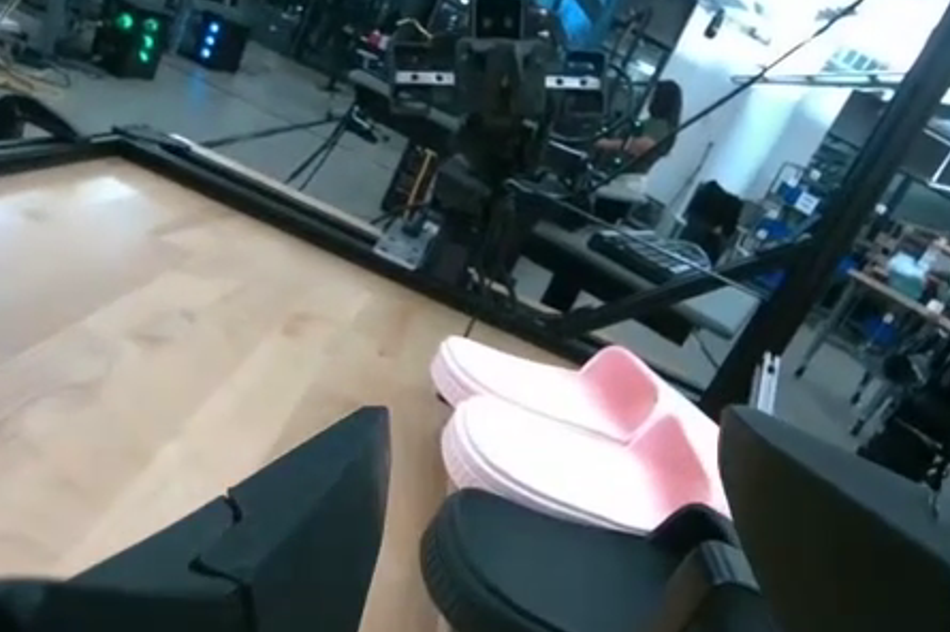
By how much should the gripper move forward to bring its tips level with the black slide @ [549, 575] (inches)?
The black slide @ [549, 575] is 5.2 inches ahead.

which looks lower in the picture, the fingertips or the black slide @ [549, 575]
The black slide @ [549, 575] is lower in the picture.

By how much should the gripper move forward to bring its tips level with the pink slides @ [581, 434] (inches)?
The pink slides @ [581, 434] is 11.0 inches ahead.

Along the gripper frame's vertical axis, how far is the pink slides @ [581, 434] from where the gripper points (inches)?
Move 6.0 inches down.

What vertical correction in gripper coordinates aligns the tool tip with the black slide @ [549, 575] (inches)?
Move 5.4 inches down.

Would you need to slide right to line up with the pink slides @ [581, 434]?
Yes.

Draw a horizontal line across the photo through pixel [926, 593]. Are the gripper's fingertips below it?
No.

